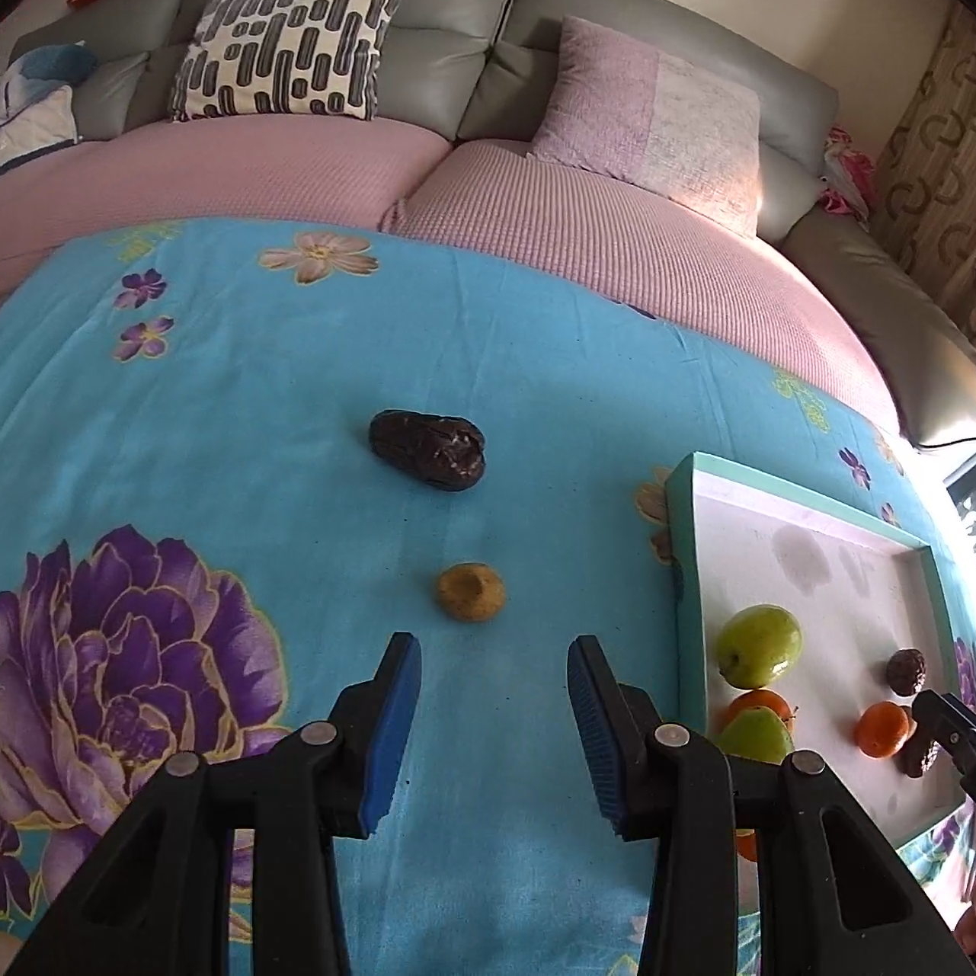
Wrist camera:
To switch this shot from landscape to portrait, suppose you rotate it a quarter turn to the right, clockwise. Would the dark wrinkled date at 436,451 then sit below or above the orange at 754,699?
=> above
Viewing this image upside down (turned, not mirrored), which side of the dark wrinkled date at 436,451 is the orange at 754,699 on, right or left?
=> left
